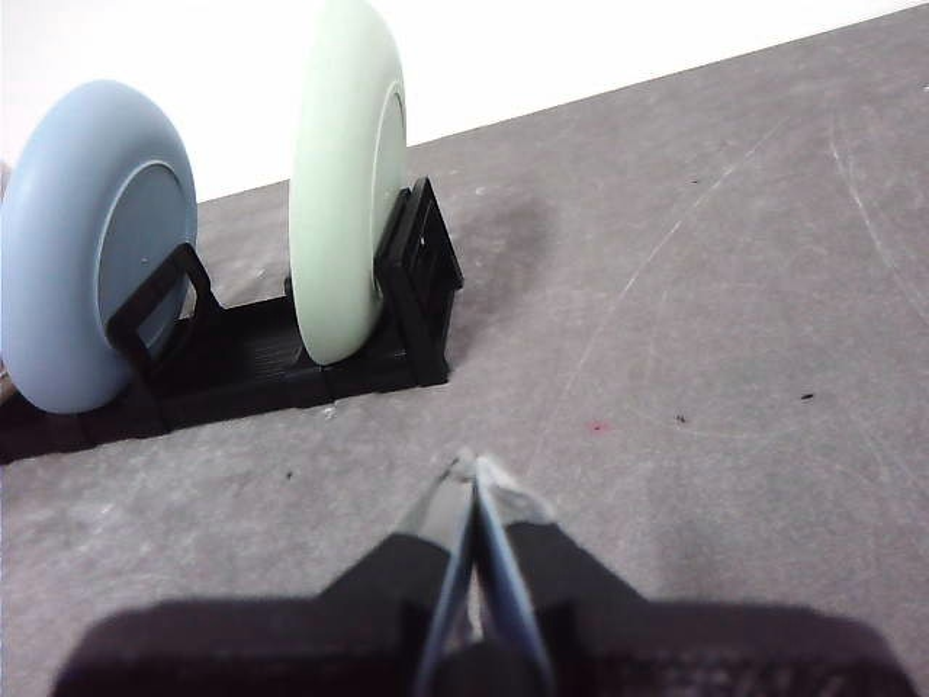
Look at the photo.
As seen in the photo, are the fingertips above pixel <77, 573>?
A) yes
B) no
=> A)
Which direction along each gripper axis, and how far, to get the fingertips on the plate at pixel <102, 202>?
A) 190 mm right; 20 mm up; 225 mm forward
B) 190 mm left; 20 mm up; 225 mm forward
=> B)
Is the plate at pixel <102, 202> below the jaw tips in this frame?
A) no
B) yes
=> A)
